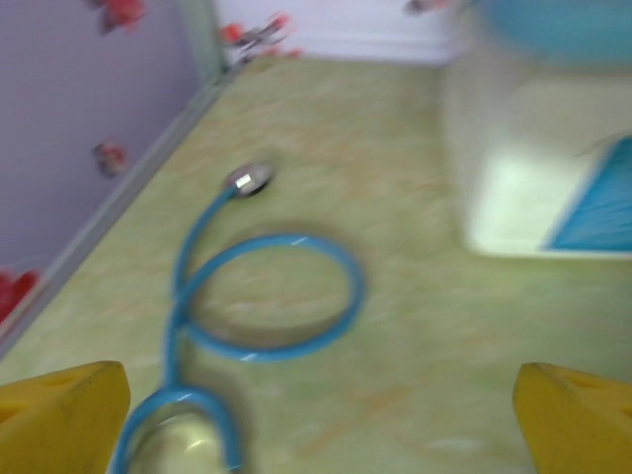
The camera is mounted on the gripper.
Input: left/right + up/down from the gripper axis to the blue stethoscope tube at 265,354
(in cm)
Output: 3.6 centimetres left, then 11.5 centimetres down
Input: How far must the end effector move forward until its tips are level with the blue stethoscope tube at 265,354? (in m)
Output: 0.112 metres
